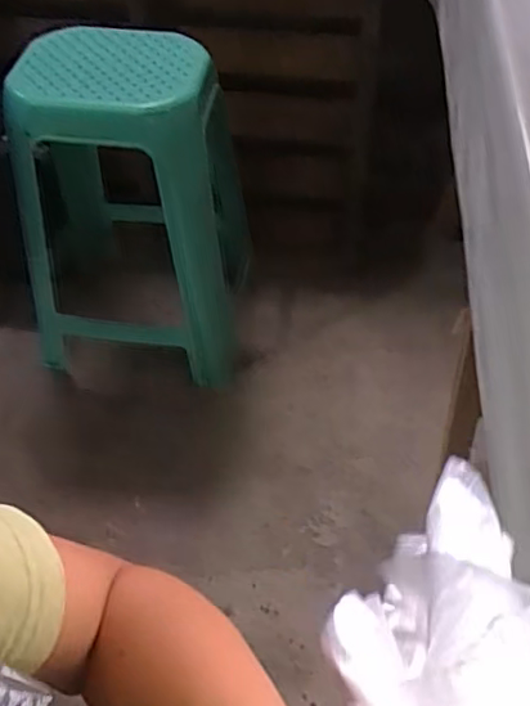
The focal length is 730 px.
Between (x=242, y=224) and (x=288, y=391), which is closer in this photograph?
(x=288, y=391)

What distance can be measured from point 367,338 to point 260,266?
0.386m

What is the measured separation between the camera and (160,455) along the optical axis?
1393mm

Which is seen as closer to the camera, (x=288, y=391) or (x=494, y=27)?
(x=494, y=27)

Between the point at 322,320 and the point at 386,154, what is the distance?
1.370 ft

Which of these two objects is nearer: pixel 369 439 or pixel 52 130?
pixel 52 130

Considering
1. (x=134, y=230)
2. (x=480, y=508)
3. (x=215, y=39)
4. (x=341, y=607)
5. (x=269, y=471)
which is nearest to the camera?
(x=341, y=607)

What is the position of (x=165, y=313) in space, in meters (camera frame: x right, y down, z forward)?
(-0.223, -0.089, 1.649)

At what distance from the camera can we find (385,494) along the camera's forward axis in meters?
1.311

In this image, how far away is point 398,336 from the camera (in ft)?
5.002

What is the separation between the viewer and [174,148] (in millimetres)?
1155

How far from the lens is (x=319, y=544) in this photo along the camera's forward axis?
1.274 meters

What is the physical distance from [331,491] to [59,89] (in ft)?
2.633

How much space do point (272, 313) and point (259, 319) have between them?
3.6 centimetres

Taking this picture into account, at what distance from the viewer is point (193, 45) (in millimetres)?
1243

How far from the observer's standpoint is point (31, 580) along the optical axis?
300 mm

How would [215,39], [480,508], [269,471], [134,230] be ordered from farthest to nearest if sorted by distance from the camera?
[134,230] > [215,39] > [269,471] > [480,508]

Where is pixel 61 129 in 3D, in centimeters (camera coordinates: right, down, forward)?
(-30.7, -33.7, 112.7)

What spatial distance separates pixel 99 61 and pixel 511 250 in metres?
0.765

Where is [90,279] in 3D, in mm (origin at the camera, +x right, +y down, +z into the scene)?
(-386, -161, 1636)

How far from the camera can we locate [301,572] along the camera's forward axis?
4.112ft

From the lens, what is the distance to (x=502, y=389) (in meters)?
0.710

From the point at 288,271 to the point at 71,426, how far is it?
2.124 ft
